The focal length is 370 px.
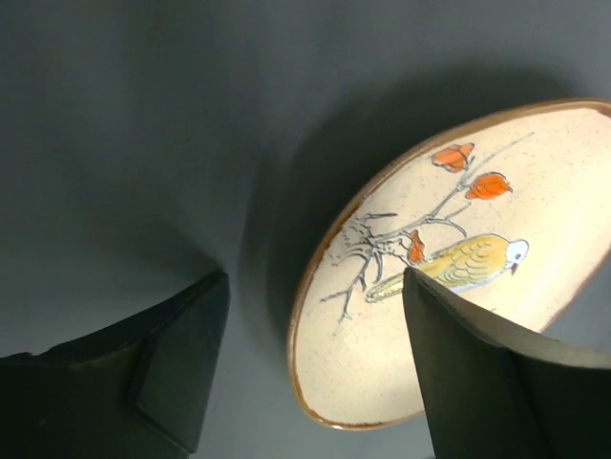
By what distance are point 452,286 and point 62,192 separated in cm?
18.2

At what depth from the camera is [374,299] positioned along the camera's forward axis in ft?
0.595

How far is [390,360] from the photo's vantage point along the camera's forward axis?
218mm

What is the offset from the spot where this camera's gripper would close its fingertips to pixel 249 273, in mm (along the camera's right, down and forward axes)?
(-26, -2, 4)

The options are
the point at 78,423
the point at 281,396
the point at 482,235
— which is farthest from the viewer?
the point at 281,396

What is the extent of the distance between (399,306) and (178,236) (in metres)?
0.118

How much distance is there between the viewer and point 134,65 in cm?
9.8

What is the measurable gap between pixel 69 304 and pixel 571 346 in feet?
0.482

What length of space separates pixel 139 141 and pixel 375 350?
0.160 metres

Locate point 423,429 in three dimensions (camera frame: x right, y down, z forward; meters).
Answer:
(0.102, 0.180, 0.334)

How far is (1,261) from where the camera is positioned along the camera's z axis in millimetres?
112

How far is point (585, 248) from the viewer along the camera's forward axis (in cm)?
21.3

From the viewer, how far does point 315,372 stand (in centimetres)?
18.0

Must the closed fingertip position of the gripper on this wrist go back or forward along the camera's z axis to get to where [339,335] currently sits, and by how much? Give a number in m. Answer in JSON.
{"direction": "forward", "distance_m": 0.033}

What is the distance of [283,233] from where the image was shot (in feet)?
0.487

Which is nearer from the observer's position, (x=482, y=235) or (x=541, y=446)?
(x=541, y=446)

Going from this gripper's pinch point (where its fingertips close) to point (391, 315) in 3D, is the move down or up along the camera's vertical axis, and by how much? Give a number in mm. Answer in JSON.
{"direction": "down", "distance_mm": 25}

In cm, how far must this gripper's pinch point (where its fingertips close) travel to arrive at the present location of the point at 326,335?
4.1

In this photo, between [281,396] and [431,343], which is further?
[281,396]

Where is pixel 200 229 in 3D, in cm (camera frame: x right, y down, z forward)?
(-3.9, 0.0, 13.3)

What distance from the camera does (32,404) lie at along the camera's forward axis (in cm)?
5.2

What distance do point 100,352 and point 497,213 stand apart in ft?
0.580

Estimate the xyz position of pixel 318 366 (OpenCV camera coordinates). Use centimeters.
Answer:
(0.4, 6.6, 18.1)

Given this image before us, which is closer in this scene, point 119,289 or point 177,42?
point 177,42

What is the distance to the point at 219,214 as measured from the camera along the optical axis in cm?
13.3

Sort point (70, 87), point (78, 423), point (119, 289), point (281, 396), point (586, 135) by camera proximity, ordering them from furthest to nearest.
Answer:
point (281, 396) > point (586, 135) > point (119, 289) > point (70, 87) > point (78, 423)

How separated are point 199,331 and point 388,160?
9.5cm
